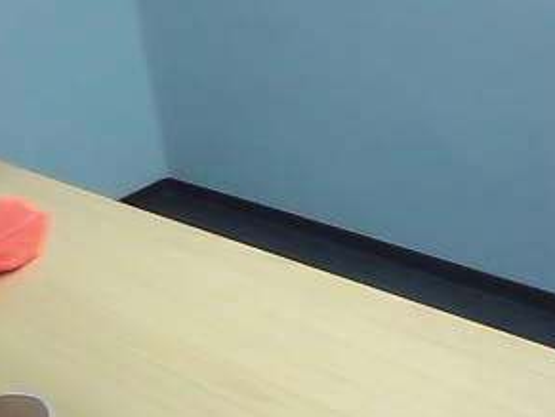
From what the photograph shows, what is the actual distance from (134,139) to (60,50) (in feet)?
1.40

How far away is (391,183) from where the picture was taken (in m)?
2.33

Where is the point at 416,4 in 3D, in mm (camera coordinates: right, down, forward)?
(319, -467, 2021)

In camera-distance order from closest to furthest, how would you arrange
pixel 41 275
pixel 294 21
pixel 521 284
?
pixel 41 275 < pixel 521 284 < pixel 294 21

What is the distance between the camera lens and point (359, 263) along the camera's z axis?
8.176 ft

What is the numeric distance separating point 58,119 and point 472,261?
4.190 ft

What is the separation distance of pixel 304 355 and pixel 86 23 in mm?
2043

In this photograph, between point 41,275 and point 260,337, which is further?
point 41,275

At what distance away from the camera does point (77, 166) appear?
2696mm

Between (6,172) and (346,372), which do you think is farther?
(6,172)

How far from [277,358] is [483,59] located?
4.543 feet

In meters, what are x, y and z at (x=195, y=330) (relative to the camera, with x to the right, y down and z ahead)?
(-0.076, 0.114, 0.800)

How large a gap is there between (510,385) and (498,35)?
136.0 cm

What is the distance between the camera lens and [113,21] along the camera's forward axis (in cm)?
265.8

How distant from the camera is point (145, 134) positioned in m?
2.89

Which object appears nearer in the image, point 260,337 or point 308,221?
point 260,337

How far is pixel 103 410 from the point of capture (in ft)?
2.31

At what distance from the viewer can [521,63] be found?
1.91 meters

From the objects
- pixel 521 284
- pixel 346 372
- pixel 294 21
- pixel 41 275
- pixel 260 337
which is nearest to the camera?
pixel 346 372

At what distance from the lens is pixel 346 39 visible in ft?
7.26

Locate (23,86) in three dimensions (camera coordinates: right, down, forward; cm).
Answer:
(-72.7, -35.0, 247.9)

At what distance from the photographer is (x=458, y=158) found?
2139mm

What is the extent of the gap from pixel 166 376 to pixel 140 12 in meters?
2.15
